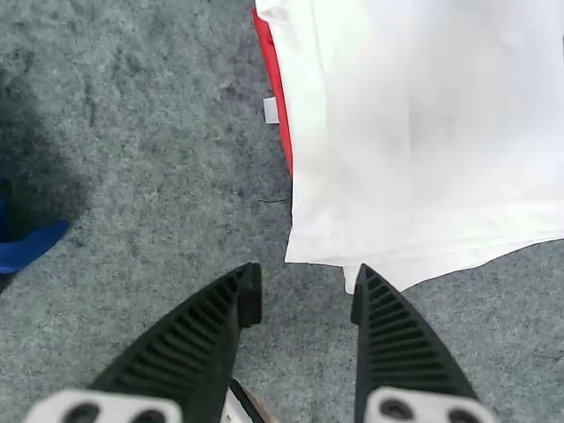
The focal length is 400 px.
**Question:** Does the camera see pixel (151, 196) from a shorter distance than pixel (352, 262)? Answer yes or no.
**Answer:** No

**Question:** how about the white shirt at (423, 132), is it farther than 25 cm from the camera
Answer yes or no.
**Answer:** No

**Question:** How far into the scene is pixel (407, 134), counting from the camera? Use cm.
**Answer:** 18.0 cm

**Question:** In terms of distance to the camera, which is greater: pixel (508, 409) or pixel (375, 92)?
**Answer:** Pixel (508, 409)

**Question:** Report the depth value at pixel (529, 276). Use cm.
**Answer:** 27.7 cm

